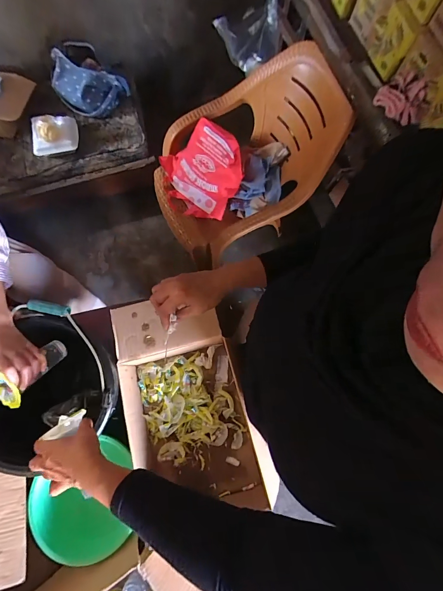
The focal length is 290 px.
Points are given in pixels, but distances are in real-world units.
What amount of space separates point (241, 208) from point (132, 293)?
72.3 centimetres

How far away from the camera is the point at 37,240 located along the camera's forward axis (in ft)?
5.236

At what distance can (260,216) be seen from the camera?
1.072 metres

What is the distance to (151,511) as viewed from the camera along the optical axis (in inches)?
13.64

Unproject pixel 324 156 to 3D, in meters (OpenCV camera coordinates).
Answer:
(0.379, -0.513, 1.072)

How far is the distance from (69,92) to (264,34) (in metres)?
0.844

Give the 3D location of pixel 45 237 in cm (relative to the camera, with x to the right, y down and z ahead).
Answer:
(-97.5, -31.9, 160.6)

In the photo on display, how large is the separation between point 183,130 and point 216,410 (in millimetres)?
1072

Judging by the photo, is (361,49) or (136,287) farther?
(136,287)

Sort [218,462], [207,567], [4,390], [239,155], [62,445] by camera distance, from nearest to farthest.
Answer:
[207,567] < [62,445] < [4,390] < [218,462] < [239,155]

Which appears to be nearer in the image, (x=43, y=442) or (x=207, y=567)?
(x=207, y=567)

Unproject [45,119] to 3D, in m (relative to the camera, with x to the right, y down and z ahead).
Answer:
(-0.686, -0.686, 1.136)

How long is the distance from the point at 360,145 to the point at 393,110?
11.3cm

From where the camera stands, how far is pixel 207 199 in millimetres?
1184

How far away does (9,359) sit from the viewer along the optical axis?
0.472m

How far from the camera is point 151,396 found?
2.318 ft

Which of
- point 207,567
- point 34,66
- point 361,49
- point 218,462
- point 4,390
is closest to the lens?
point 207,567

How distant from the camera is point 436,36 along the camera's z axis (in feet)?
2.341

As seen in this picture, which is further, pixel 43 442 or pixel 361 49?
pixel 361 49

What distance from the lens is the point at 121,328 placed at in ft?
2.102

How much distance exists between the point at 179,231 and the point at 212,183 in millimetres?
242

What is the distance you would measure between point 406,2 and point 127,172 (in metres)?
1.097

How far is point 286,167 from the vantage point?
1184mm
